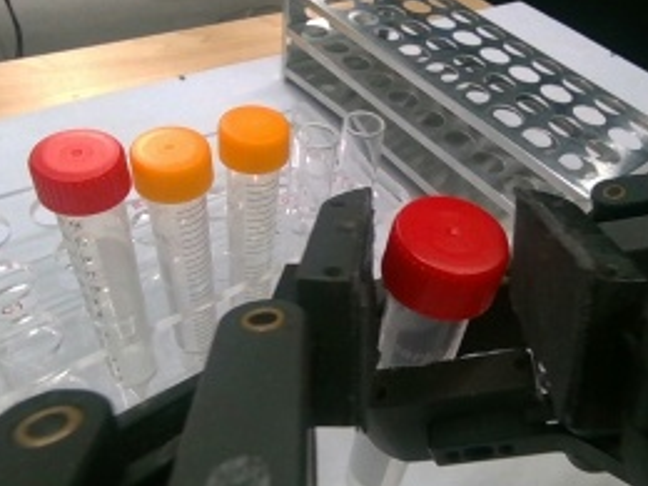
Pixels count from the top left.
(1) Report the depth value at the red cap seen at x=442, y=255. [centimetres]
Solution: About 9.6 centimetres.
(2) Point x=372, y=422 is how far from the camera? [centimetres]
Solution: About 10.2 centimetres.
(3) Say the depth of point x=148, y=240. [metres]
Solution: About 0.195 metres.
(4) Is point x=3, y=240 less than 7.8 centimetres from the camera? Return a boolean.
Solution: False
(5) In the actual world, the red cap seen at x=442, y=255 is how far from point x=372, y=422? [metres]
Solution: About 0.034 metres.
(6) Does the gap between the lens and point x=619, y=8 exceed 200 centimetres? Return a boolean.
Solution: False
